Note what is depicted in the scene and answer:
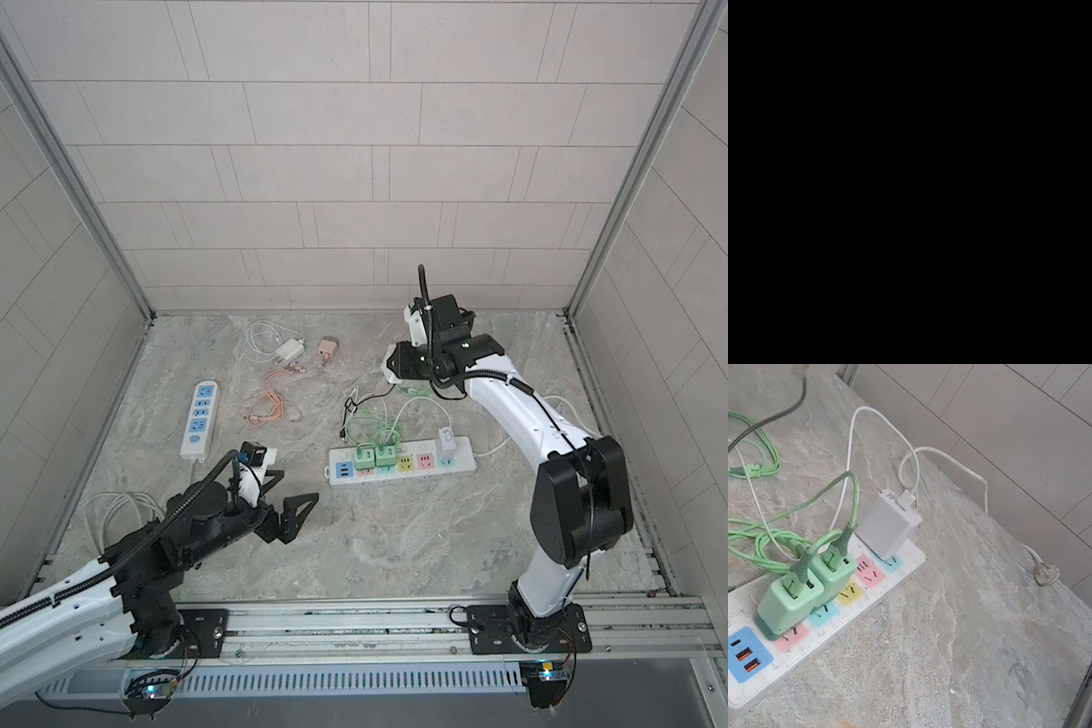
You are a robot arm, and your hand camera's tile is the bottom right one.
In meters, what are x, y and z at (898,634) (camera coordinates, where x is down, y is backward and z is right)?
(0.090, -0.366, -0.014)

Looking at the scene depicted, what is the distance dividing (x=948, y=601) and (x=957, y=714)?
14.5 cm

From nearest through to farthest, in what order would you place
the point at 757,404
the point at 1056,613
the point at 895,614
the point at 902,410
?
the point at 895,614, the point at 757,404, the point at 1056,613, the point at 902,410

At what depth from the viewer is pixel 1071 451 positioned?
2.313 feet

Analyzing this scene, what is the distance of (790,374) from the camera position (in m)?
0.683

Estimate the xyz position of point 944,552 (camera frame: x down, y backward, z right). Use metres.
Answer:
(0.013, -0.538, 0.044)

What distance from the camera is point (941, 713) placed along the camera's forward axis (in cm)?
33.1

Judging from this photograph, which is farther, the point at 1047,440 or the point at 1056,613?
the point at 1047,440

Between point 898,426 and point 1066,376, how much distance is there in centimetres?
30.9

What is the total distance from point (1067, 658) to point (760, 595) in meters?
0.435

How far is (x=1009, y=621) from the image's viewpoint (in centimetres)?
50.7

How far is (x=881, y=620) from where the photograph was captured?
36.6 centimetres

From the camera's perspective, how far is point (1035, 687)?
1.459 feet

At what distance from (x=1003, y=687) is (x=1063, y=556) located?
1.268 feet

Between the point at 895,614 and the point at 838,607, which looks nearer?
the point at 838,607

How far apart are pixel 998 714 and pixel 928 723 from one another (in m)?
0.095

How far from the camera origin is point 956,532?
1.964 ft

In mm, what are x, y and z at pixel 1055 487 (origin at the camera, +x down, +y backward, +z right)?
(-87, -726, 234)

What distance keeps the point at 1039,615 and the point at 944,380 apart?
47.4 centimetres

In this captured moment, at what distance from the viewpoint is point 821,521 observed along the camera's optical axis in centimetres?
42.1

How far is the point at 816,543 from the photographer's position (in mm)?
219

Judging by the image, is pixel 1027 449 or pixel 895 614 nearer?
pixel 895 614

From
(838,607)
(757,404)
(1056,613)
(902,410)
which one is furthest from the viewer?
(902,410)
